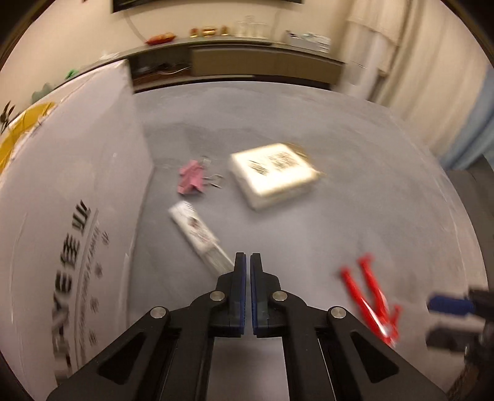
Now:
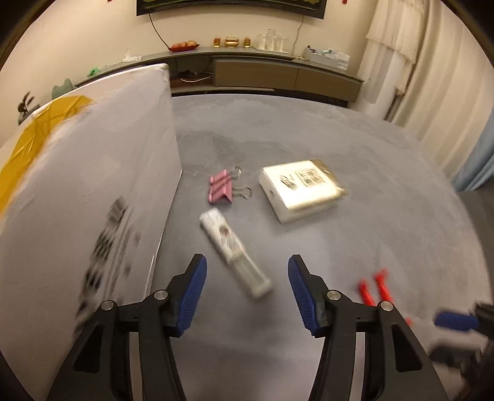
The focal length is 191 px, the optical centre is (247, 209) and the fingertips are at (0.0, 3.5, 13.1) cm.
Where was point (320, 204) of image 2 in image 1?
[294, 189]
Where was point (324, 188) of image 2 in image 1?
[298, 171]
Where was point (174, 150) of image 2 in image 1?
[141, 146]
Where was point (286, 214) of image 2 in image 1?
[259, 201]
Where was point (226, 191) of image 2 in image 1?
[195, 182]
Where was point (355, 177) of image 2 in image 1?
[335, 159]
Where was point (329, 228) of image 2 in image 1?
[307, 213]
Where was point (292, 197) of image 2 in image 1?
[263, 182]
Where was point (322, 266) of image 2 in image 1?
[300, 253]
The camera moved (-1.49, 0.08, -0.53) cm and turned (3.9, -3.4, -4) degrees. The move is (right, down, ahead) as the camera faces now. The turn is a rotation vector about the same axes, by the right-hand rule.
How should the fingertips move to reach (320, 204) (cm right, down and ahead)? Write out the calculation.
Same point in image 1: (294, 189)
Lens distortion: too large to triangulate
Depth ≈ 16.6 cm
Right of the camera ≈ 6.7 cm
Down from the camera ≈ -0.4 cm
Offset = (right, down, depth) − fingertips = (6.7, -0.4, 16.6) − (0.0, 3.5, 13.1) = (6.7, -3.9, 3.5) cm
Is that point where the fingertips would close? no
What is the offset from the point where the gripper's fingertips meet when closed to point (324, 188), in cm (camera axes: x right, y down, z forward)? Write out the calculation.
Same point in image 1: (298, 171)
Lens distortion: too large to triangulate
Depth ≈ 16.9 cm
Right of the camera ≈ 7.3 cm
Down from the camera ≈ -2.0 cm
Offset = (right, down, depth) − fingertips = (7.3, -2.0, 16.9) − (0.0, 3.5, 13.1) = (7.3, -5.5, 3.8) cm
Is that point where the fingertips would close? no
